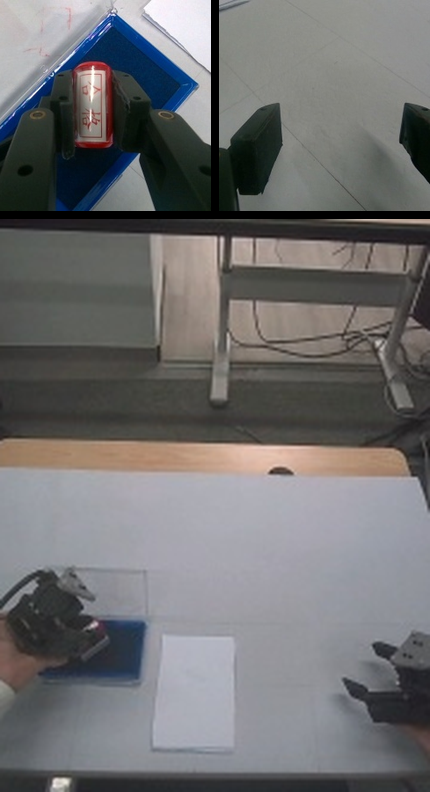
### The red stamp at pixel (92, 105) vs the spot at pixel (175, 74): is the first one nearer the camera? True or false?
True.

### What distance separates the spot at pixel (117, 191) from the camera in inches? Round it.
6

### As seen in the photo, which lies farther from the camera: the spot at pixel (128, 11) or the spot at pixel (13, 114)?
spot at pixel (128, 11)

### Let me know the depth of the spot at pixel (192, 57). In inches, please. Round it.
7

### Can you estimate how far the spot at pixel (13, 114) is from the red stamp at pixel (92, 105) in inches? Round it.
2

### The spot at pixel (177, 67) is less than 3 in from camera, true? True or false?
False.

